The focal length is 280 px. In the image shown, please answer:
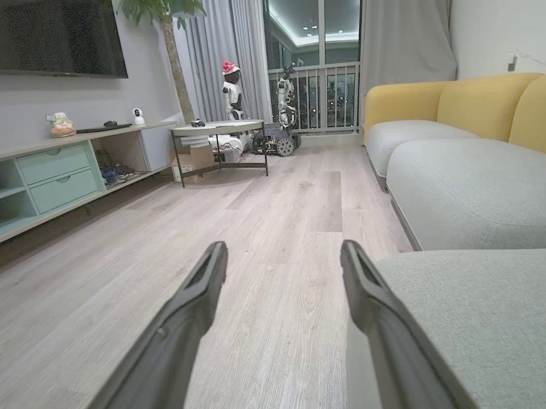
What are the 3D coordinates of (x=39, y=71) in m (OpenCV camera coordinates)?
(-1.385, -0.789, 1.685)

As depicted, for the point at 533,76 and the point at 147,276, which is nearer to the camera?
the point at 147,276

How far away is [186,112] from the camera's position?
115.73 inches

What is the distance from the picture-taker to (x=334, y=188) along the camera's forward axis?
2.00 meters

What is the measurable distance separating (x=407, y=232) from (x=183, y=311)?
4.113 feet

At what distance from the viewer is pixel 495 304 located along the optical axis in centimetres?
35.2

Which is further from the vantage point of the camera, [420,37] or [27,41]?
[420,37]

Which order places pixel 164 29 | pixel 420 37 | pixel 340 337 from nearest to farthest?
pixel 340 337 < pixel 164 29 < pixel 420 37

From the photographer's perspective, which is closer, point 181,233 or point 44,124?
point 181,233

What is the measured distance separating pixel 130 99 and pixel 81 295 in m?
1.98

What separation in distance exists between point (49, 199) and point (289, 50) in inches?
133.44

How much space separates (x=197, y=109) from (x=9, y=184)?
98.17 inches

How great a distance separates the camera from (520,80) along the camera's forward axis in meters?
1.41

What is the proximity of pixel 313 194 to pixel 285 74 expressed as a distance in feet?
6.56

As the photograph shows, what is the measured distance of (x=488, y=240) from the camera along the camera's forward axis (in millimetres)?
617

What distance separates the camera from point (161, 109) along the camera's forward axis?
9.543ft

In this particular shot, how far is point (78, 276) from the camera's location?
1223 mm

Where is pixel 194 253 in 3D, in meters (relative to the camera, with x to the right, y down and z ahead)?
(-0.360, 0.226, 1.317)

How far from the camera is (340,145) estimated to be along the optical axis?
11.812ft

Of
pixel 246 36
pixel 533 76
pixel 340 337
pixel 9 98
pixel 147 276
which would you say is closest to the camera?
pixel 340 337

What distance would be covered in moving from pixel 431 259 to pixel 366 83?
3.37 m

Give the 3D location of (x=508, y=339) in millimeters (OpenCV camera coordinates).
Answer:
(262, 150, 302)

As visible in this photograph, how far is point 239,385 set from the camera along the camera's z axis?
2.208 ft
